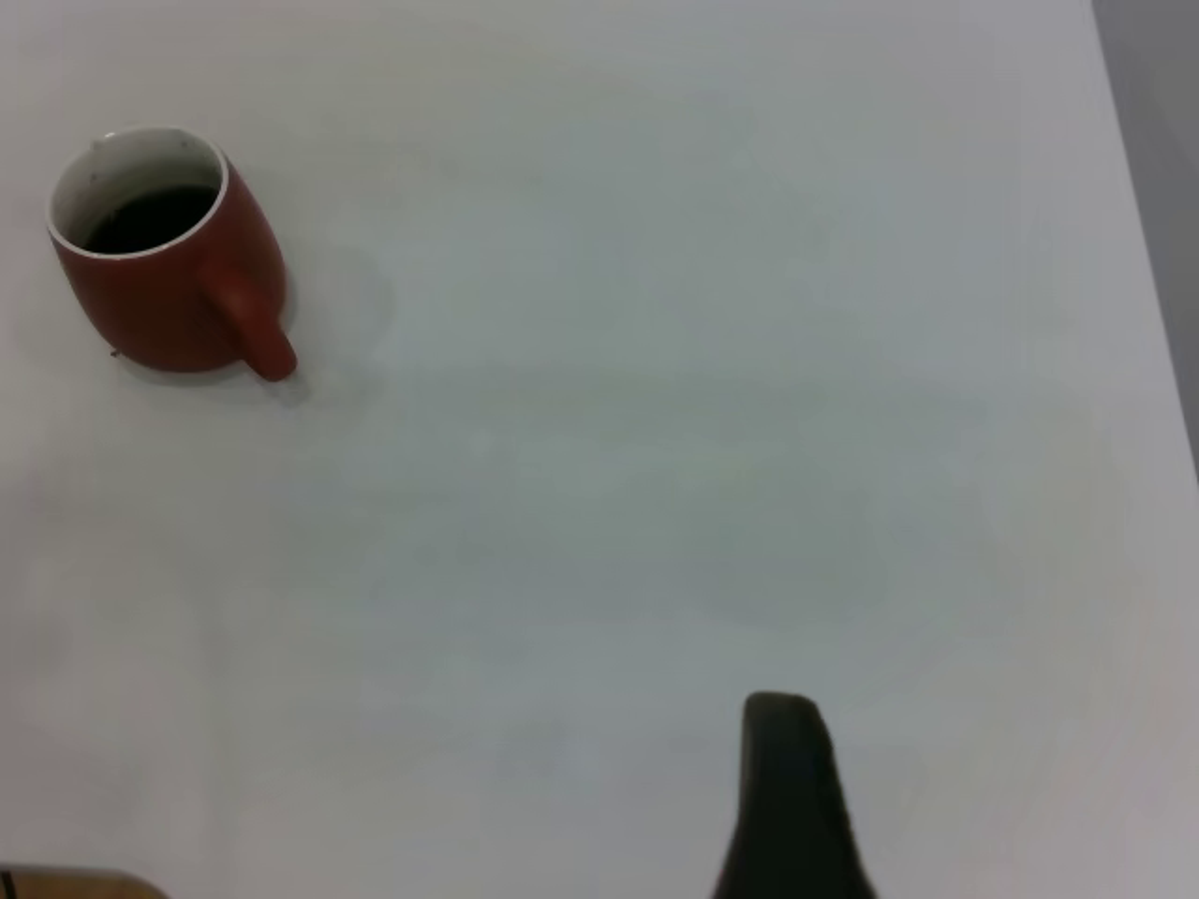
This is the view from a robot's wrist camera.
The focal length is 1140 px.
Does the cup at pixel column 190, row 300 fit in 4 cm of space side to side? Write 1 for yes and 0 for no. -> 0
